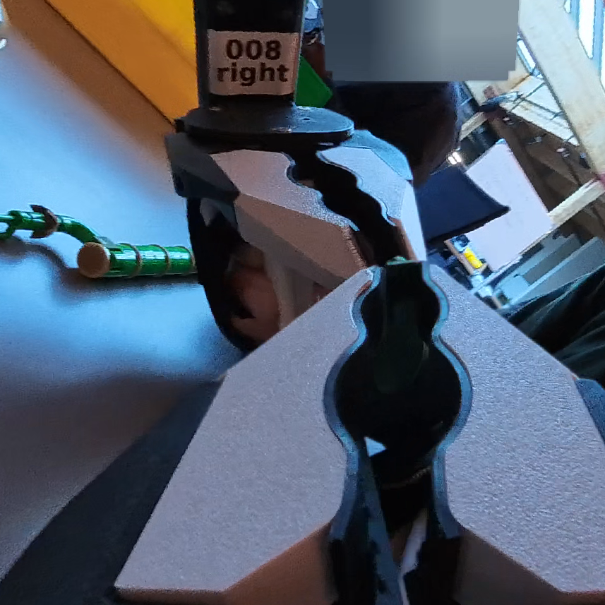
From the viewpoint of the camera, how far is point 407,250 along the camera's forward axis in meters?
0.164

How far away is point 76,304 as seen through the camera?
10.49 inches

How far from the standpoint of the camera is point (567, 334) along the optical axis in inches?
15.41

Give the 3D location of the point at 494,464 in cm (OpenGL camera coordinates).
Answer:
(2.8, -2.3, -7.5)

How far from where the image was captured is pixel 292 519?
7.3 centimetres

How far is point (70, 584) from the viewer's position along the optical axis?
70 mm

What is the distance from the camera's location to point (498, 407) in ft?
0.276

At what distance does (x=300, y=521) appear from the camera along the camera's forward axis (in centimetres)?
7.2

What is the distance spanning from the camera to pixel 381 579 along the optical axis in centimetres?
25.6

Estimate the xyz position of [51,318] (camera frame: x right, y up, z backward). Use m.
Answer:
(-0.094, -0.008, -0.248)

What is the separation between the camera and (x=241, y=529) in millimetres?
73
